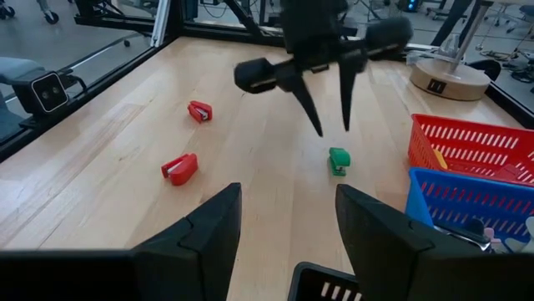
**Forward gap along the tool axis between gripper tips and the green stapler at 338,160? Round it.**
0.20 metres

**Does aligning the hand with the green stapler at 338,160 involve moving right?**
Yes

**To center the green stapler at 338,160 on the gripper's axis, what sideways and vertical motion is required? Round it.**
Right 0.08 metres, then down 0.07 metres

